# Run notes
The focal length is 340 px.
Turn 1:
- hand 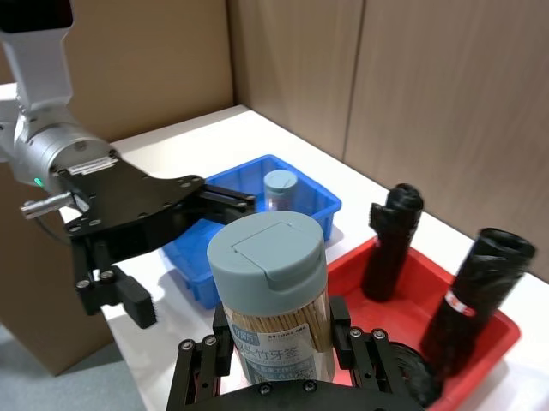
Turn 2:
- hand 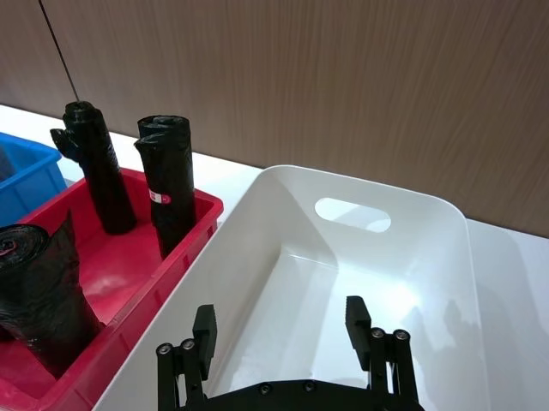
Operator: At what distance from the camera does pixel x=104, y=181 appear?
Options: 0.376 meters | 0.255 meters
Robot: 0.376 meters
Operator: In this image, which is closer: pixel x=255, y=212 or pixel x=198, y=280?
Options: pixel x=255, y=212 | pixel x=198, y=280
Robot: pixel x=198, y=280
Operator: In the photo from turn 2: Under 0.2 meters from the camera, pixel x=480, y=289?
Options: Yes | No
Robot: No
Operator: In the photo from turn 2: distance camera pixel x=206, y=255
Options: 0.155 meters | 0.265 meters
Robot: 0.265 meters
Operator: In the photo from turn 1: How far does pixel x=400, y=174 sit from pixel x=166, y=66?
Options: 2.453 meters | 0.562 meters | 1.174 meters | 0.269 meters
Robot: 0.562 meters
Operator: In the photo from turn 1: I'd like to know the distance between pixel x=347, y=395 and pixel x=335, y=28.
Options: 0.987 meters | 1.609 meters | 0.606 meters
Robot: 0.606 meters
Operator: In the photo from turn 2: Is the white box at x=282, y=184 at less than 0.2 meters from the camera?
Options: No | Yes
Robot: No
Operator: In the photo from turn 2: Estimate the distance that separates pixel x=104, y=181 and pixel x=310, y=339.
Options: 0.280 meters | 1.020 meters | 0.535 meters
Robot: 0.280 meters
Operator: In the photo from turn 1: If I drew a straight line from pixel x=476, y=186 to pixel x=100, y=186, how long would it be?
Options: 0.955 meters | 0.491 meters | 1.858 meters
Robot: 0.491 meters
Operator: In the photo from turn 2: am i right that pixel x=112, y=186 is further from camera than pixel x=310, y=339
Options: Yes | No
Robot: Yes
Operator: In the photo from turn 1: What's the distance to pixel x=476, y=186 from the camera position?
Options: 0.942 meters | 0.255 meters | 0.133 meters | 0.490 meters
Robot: 0.490 meters
